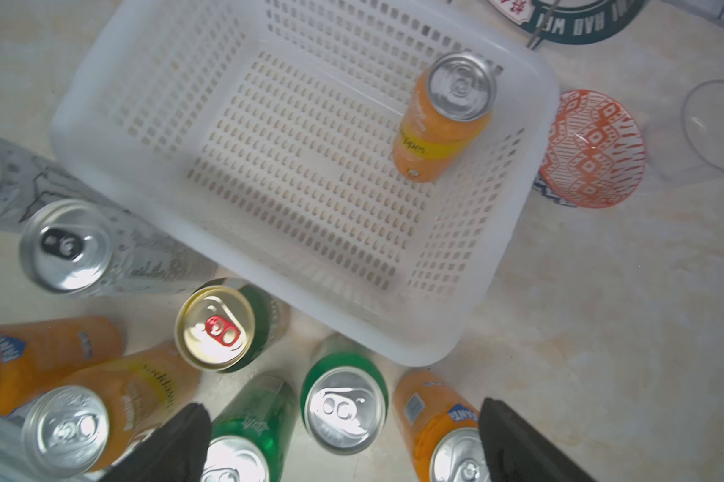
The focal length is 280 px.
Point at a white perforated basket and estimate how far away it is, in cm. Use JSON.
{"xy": [297, 186], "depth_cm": 32.1}
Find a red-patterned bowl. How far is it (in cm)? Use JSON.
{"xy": [592, 150], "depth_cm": 32.0}
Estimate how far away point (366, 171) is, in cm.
32.7
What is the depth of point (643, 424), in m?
0.305
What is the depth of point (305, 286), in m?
0.215
